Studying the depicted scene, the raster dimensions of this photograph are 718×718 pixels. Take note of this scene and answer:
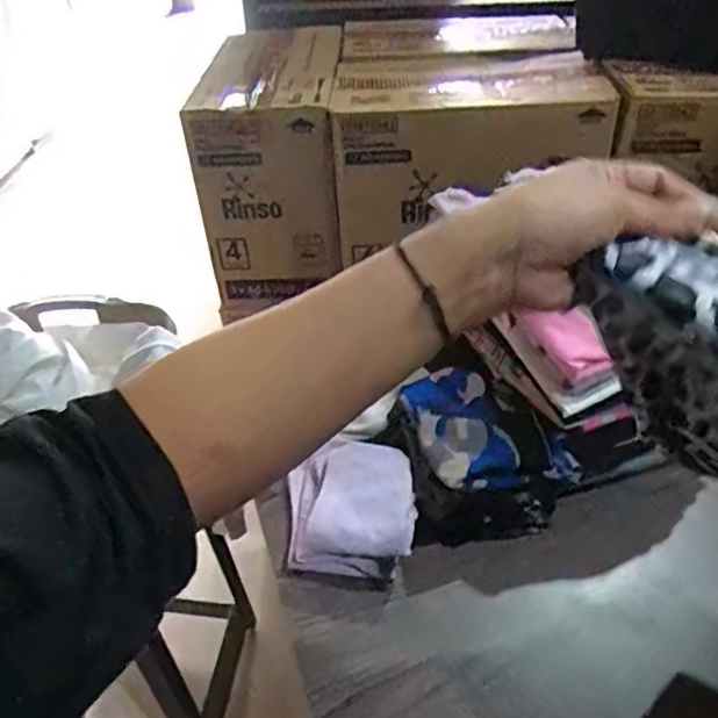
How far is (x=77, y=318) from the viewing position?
1052 mm

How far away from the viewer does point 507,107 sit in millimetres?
895

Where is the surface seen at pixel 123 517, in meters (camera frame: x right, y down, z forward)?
(-0.100, 0.068, 0.278)

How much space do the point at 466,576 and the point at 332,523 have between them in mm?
145

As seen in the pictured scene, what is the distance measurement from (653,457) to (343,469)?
348 millimetres

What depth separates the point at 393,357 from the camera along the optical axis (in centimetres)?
32.2

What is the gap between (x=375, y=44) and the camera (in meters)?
1.124

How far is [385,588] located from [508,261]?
1.434 feet

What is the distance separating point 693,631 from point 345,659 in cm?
32.4

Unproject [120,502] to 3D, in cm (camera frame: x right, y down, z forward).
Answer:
(-10.2, 6.1, 28.0)

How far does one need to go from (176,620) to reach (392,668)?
0.873m

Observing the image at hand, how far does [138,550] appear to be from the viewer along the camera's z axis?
289 millimetres

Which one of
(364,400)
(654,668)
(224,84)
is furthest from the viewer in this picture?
(224,84)

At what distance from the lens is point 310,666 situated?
59.5cm

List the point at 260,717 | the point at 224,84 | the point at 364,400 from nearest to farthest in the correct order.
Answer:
1. the point at 364,400
2. the point at 224,84
3. the point at 260,717

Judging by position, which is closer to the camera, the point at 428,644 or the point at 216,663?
the point at 428,644

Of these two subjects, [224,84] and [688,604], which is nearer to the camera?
[688,604]

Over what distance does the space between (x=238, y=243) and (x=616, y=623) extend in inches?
30.09

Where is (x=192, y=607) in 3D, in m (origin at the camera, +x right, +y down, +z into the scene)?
(-0.343, 0.511, 1.346)

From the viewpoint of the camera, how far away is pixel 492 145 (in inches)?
36.21

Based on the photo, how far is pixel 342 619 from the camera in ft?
2.049

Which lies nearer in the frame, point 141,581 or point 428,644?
point 141,581

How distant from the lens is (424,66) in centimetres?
105.5
